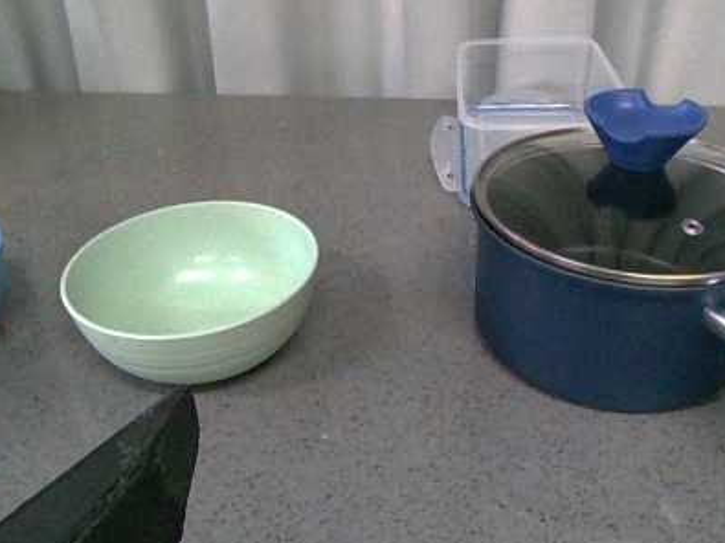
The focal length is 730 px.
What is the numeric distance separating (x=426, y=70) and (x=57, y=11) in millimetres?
392

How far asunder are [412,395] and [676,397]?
0.135m

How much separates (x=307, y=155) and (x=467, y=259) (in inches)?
8.60

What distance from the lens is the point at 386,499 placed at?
0.332 meters

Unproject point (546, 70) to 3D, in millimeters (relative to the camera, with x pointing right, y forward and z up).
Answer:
(185, 715, 202)

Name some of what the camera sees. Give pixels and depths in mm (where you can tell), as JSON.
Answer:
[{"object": "glass lid", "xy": [639, 200]}, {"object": "navy pot", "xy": [635, 287], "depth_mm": 314}]

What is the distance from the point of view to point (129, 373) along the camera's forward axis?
417 mm

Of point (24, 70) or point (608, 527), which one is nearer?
point (608, 527)

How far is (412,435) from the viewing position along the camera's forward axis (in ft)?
1.196

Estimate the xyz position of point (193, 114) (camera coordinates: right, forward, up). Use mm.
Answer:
(-170, 748, 159)

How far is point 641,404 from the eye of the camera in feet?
1.184

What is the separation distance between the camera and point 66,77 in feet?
2.709

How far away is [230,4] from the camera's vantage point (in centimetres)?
74.2

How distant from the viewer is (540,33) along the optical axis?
703mm

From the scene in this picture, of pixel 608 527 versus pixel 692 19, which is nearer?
pixel 608 527

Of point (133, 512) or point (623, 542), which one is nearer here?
point (133, 512)

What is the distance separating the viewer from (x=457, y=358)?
41.0 centimetres

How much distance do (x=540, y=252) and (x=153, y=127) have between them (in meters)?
0.500
